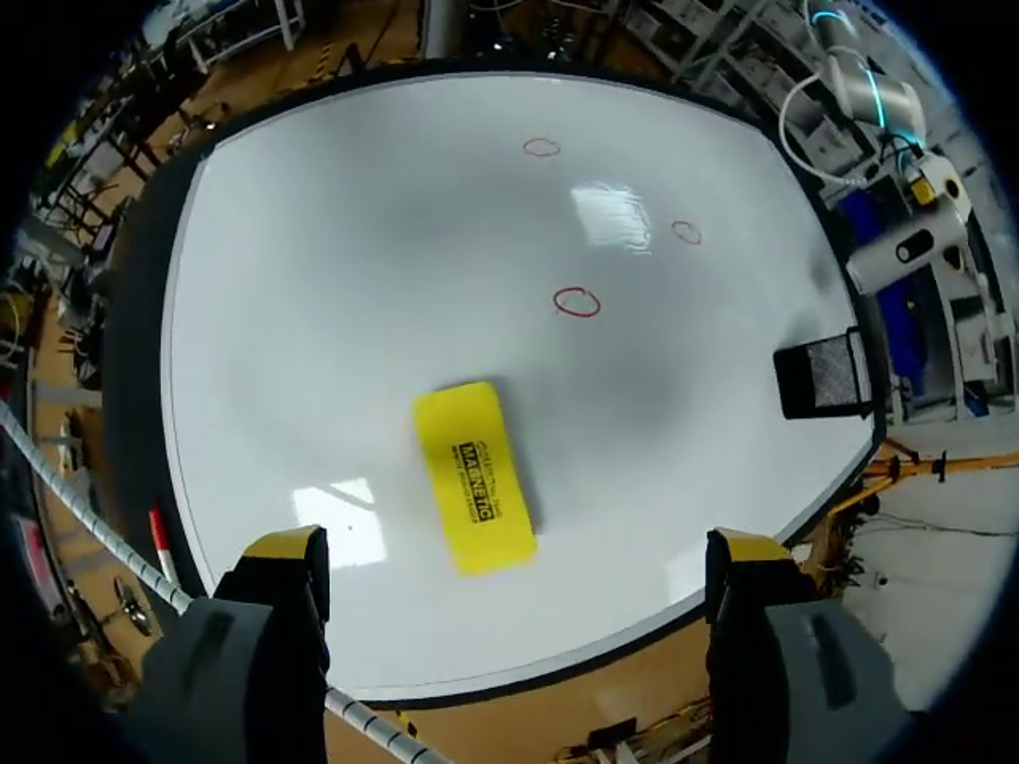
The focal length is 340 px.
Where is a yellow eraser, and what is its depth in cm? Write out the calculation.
Position in the image: (457, 420)
Edge pixels: (433, 489), (513, 467)
Size in the image = √((513 - 433)² + (489 - 467)²) = 83 px
Actual size ≈ 4.7 cm
Depth = focal length × actual size / size in the image = 340 × 4.7 / 83 = 19.3 cm
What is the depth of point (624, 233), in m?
0.251
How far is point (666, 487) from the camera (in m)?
0.229
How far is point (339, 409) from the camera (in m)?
0.196
